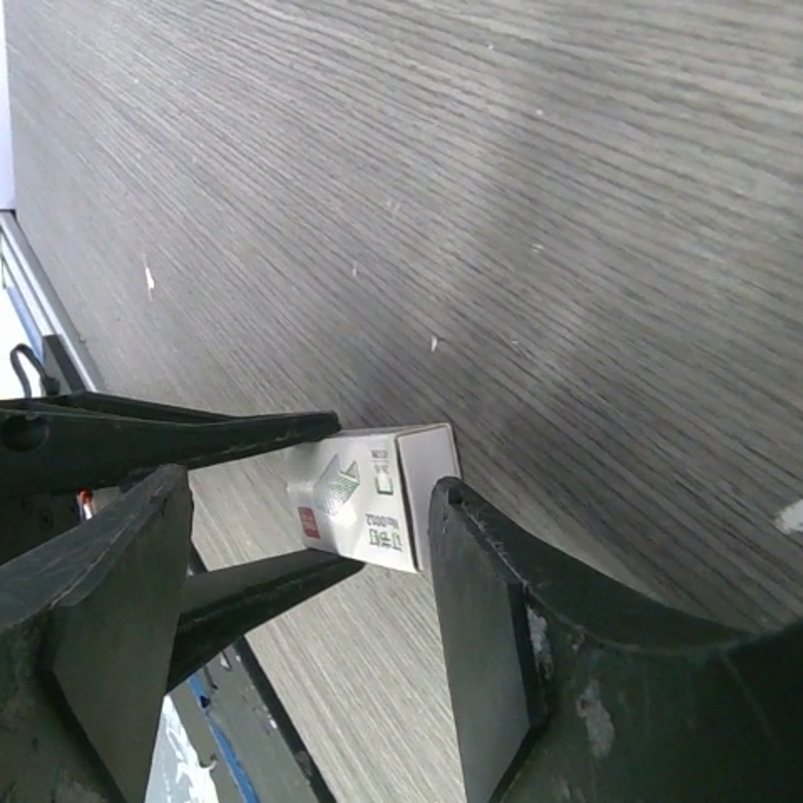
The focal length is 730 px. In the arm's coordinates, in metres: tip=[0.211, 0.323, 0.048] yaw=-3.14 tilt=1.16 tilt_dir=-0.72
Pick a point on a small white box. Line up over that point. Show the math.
Small white box: pixel (363, 475)
Where the gripper would land: (390, 469)
Error right in the image ≈ -0.010 m
Error up in the image ≈ -0.004 m
Image right, in the arm's axes = (cos(yaw), sin(yaw)) = (cos(-3.14), sin(-3.14)) = (-1.000, -0.002)
Image up, in the arm's axes = (-sin(yaw), cos(yaw)) = (0.002, -1.000)
Move = error right × image right + error up × image up = -0.010 × (-1.000, -0.002) + (-0.004) × (0.002, -1.000) = (0.010, 0.004) m
Goal = tip + move = (0.211, 0.323) + (0.010, 0.004) = (0.221, 0.327) m
Length of the move = √(0.010² + 0.004²) = 0.011 m
Lined up before the move (within 0.02 m)? 0.011 < 0.02, so yes
